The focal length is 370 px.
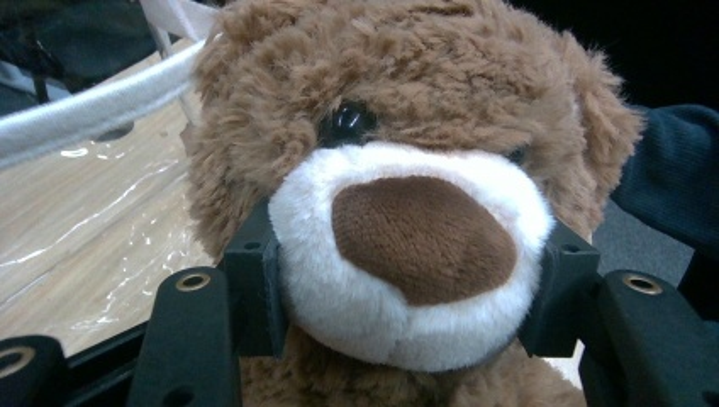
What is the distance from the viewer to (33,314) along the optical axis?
0.264 metres

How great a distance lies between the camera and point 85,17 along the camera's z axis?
100.2cm

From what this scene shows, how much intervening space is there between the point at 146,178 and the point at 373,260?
0.361m

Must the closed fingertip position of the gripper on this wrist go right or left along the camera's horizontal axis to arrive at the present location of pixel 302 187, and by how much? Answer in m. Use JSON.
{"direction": "left", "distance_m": 0.023}

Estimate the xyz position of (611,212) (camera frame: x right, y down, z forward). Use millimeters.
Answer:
(832, 29, 1208)

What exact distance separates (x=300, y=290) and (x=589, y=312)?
0.196 feet

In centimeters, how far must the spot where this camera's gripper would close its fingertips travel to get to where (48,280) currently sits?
30.9

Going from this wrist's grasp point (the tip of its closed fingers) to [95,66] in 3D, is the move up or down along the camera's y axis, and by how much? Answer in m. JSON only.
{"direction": "up", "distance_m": 0.318}

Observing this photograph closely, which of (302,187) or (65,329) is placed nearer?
(302,187)

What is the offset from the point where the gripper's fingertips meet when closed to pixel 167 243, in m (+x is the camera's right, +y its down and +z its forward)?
(-0.174, 0.031, 0.201)

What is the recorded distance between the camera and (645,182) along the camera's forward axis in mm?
353

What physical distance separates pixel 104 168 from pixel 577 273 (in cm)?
42.4

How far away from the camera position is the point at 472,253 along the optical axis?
74 millimetres

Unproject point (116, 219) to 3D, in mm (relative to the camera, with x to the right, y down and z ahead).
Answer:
(-217, 14, 326)

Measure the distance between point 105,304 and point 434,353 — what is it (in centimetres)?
28.7

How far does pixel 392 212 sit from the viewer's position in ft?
0.251

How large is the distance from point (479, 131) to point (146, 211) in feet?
1.098

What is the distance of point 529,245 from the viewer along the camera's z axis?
81mm

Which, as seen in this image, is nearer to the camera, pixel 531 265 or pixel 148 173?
pixel 531 265

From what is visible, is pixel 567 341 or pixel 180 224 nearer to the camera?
pixel 567 341

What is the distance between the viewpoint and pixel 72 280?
28.4 cm

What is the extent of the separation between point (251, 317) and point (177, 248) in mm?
268

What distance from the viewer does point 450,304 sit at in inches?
2.91

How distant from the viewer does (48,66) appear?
31.95 inches

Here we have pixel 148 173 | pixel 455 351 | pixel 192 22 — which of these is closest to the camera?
pixel 455 351

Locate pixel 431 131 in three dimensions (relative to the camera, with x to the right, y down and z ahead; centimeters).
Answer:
(1.7, -1.7, 8.5)

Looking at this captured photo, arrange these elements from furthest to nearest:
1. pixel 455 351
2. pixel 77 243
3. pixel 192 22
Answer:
pixel 77 243, pixel 192 22, pixel 455 351
